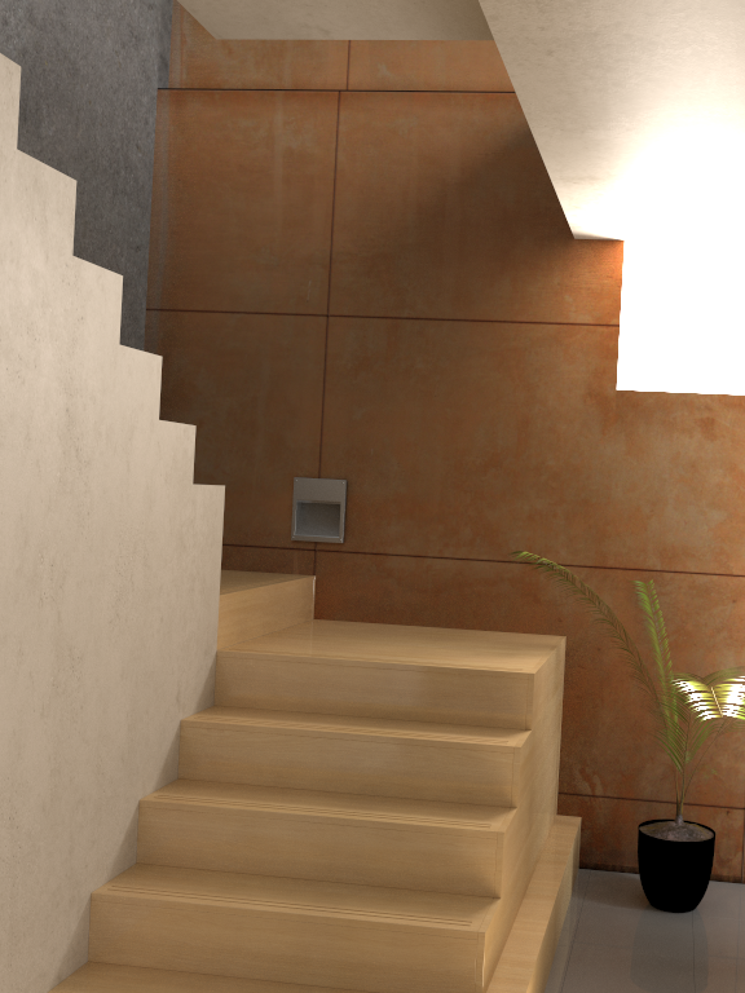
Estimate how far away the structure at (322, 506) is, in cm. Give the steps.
Edge pixels: (319, 478), (319, 541)
Physical span ~ 26.3 cm
Span in the image = 541 - 478 = 63 px
Focal length ~ 1150 px
Depth = focal length * physical span / span in the image = 1150 * 26.3 / 63 = 480.1 cm
